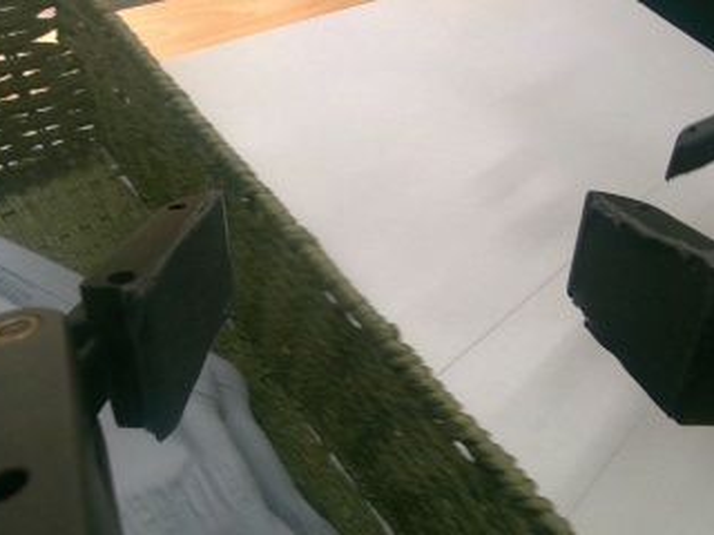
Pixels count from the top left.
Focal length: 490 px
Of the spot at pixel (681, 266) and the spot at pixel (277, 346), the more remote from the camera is the spot at pixel (277, 346).
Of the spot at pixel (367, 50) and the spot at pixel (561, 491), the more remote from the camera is the spot at pixel (367, 50).
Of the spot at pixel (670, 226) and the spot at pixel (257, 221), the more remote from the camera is the spot at pixel (257, 221).
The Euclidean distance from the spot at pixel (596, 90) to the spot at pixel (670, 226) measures 43.3 centimeters.
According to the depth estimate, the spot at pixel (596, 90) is 45.1 centimeters from the camera.
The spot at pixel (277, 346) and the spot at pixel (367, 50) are 30.2 centimeters apart.
